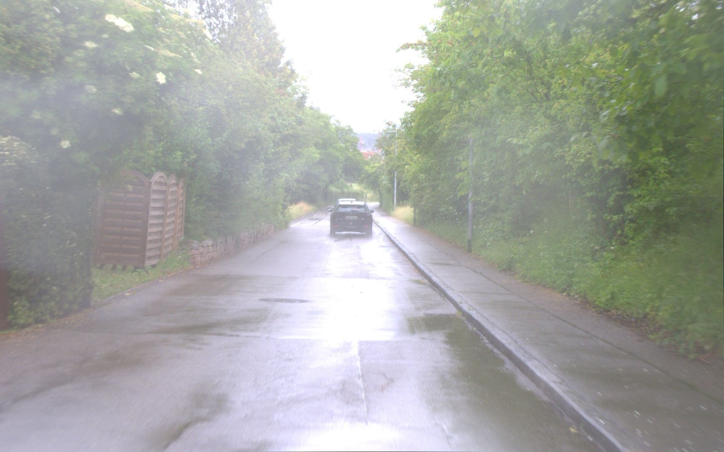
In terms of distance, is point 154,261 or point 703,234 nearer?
point 703,234

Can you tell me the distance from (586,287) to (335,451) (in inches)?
449

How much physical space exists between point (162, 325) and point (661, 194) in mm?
6778

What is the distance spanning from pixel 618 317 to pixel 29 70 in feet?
24.8

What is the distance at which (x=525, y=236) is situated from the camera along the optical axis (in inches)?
1078

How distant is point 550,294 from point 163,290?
598cm

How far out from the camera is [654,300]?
14802 mm

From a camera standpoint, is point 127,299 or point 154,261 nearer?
point 127,299

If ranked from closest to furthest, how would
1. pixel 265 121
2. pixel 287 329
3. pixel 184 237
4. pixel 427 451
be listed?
pixel 427 451, pixel 287 329, pixel 184 237, pixel 265 121

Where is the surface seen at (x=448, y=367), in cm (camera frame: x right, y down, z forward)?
(85, 139, 1236)

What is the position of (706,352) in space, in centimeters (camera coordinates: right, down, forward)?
(321, 120, 1196)

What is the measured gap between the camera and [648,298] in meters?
15.2

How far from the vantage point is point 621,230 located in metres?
19.2

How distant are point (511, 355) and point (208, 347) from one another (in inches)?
122

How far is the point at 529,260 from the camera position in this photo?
25198 millimetres

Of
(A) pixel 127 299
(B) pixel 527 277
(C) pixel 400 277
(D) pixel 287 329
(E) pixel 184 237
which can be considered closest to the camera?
(D) pixel 287 329

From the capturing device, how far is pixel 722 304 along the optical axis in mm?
12752

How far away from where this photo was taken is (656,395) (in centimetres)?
963

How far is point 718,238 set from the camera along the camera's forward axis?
596 inches

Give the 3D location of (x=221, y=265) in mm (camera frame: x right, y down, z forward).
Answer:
(-2977, 952, 27928)

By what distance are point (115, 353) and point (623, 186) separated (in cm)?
892

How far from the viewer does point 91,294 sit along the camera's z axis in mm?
16665

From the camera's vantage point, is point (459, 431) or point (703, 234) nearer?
point (459, 431)
